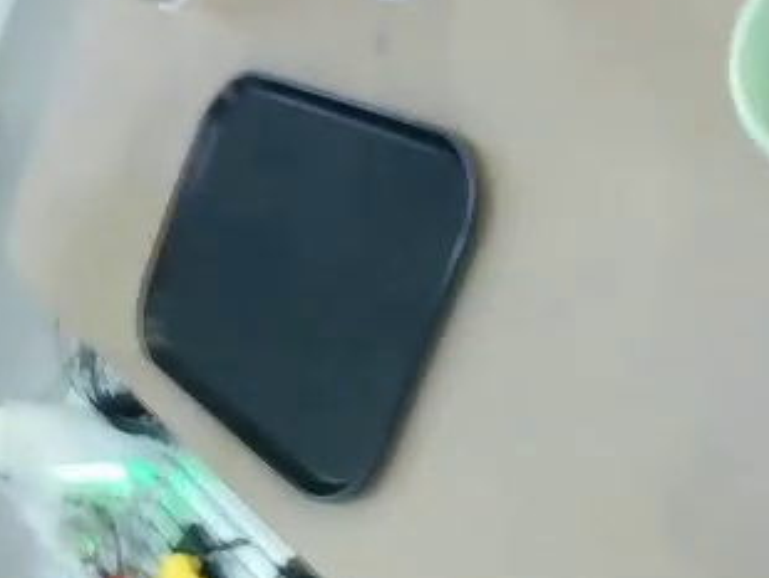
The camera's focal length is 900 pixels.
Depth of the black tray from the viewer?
642 mm.
